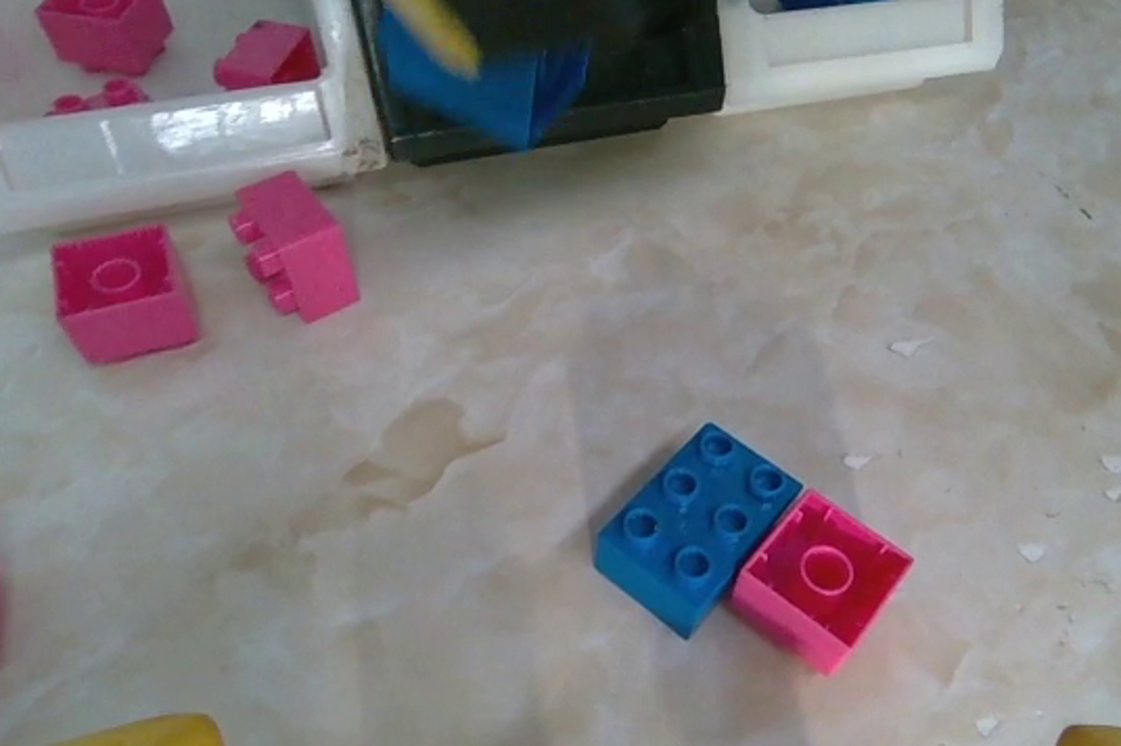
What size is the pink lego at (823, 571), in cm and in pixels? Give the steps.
Real span ≈ 3.6 cm
Edge pixels: (775, 643), (856, 524)
Span in pixels = √((856 − 775)² + (643 − 524)²) = 144 px
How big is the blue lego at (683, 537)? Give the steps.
Real span ≈ 5.0 cm
Edge pixels: (635, 598), (753, 451)
Span in pixels = √((753 − 635)² + (598 − 451)²) = 189 px
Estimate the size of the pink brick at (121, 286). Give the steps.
Real span ≈ 3.7 cm
Edge pixels: (111, 235), (135, 356)
Span in pixels = √((135 − 111)² + (356 − 235)²) = 123 px
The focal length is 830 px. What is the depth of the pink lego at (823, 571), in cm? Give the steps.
Depth = focal length × real span ÷ span in pixels = 830 × 3.6 ÷ 144 = 20.8 cm
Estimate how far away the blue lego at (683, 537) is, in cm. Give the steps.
Depth = focal length × real span ÷ span in pixels = 830 × 5.0 ÷ 189 = 22.0 cm
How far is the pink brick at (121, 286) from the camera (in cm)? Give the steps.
Depth = focal length × real span ÷ span in pixels = 830 × 3.7 ÷ 123 = 25.0 cm
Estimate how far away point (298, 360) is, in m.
0.250
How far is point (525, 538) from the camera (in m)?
0.224
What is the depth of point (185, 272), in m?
0.251
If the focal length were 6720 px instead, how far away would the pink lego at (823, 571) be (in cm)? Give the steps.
Depth = focal length × real span ÷ span in pixels = 6720 × 3.6 ÷ 144 = 168.0 cm
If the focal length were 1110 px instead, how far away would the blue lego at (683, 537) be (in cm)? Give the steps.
Depth = focal length × real span ÷ span in pixels = 1110 × 5.0 ÷ 189 = 29.4 cm
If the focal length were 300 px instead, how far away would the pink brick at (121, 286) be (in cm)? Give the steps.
Depth = focal length × real span ÷ span in pixels = 300 × 3.7 ÷ 123 = 9.0 cm
